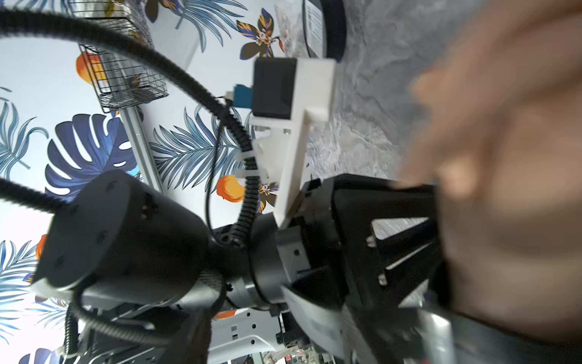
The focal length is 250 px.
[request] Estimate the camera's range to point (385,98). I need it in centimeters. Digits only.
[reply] 22
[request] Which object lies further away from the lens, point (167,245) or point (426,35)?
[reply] point (426,35)
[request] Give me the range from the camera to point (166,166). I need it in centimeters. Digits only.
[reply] 59
